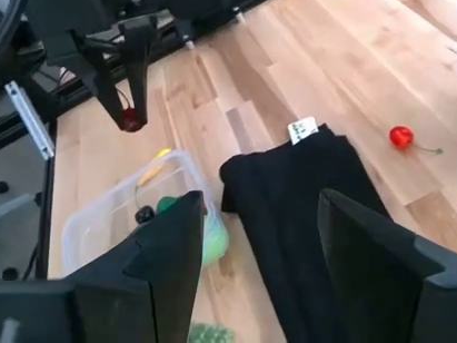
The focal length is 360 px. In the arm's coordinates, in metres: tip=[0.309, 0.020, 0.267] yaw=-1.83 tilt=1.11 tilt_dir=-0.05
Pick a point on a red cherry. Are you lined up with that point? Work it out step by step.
Red cherry: pixel (403, 139)
Going straight down, the gripper lands: below the image
Error right in the image ≈ 0.083 m
Error up in the image ≈ 0.204 m
Image right, in the arm's axes = (cos(yaw), sin(yaw)) = (cos(-1.83), sin(-1.83)) = (-0.256, -0.967)
Image up, in the arm's axes = (-sin(yaw), cos(yaw)) = (0.967, -0.256)
Move = error right × image right + error up × image up = 0.083 × (-0.256, -0.967) + 0.204 × (0.967, -0.256) = (0.176, -0.132) m
Target = tip + move = (0.309, 0.020) + (0.176, -0.132) = (0.485, -0.112) m
Length of the move = √(0.176² + (-0.132)²) = 0.220 m
Lined up (within 0.02 m)? 0.220 ≥ 0.02, so no
